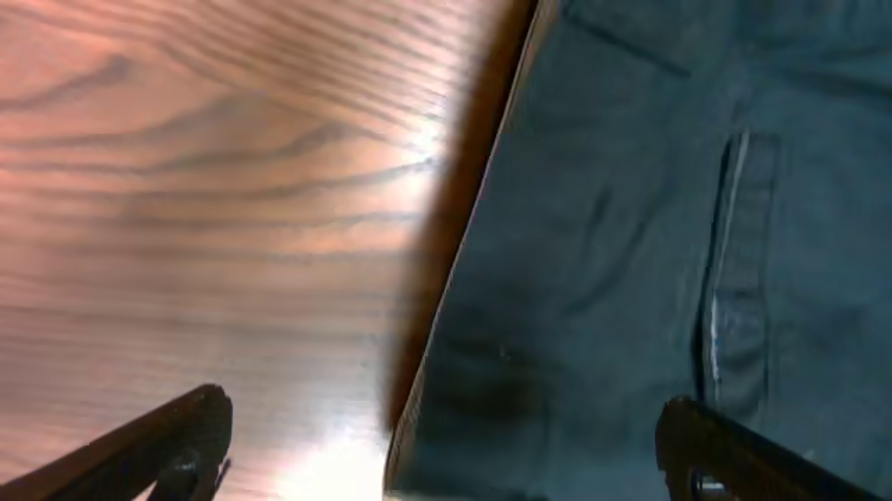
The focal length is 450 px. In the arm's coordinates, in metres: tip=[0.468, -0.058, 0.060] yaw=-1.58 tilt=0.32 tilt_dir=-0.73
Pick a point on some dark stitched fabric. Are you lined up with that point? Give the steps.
Dark stitched fabric: at (673, 272)
Going straight down, the gripper lands at: (405, 307)
Offset right in the picture ≈ 0.105 m
Offset up in the picture ≈ 0.009 m
Picture right, in the arm's axes = (cos(yaw), sin(yaw)) = (cos(-1.58), sin(-1.58)) = (-0.009, -1.000)
Picture up, in the arm's axes = (-sin(yaw), cos(yaw)) = (1.000, -0.009)
Move = offset right × picture right + offset up × picture up = 0.105 × (-0.009, -1.000) + 0.009 × (1.000, -0.009) = (0.008, -0.105) m
New position = tip + move = (0.468, -0.058) + (0.008, -0.105) = (0.476, -0.163) m
Distance to move = √(0.008² + (-0.105)²) = 0.105 m
Lined up (within 0.02 m)? 0.105 ≥ 0.02, so no
